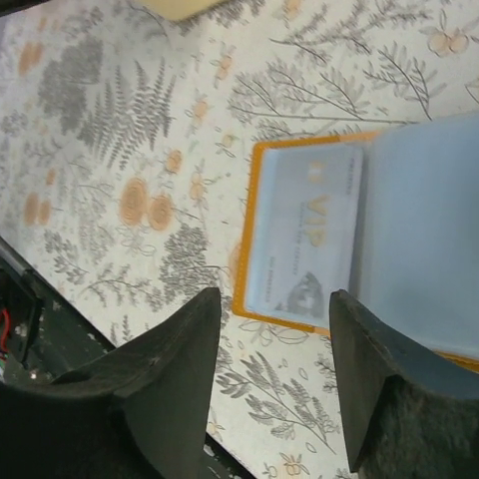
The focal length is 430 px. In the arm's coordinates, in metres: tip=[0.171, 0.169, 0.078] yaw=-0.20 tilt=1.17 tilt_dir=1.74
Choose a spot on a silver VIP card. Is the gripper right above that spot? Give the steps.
Silver VIP card: at (308, 185)
Where the gripper would land: (378, 300)
Offset right in the picture ≈ -0.031 m
Offset up in the picture ≈ 0.061 m
Picture right, in the arm's axes = (cos(yaw), sin(yaw)) = (cos(-0.20), sin(-0.20)) = (0.980, -0.199)
Picture up, in the arm's axes = (-sin(yaw), cos(yaw)) = (0.199, 0.980)
Move = offset right × picture right + offset up × picture up = -0.031 × (0.980, -0.199) + 0.061 × (0.199, 0.980) = (-0.018, 0.066) m
Target = tip + move = (0.171, 0.169) + (-0.018, 0.066) = (0.153, 0.235) m
Length of the move = √((-0.018)² + 0.066²) = 0.068 m
Lined up (within 0.02 m)? 0.068 ≥ 0.02, so no
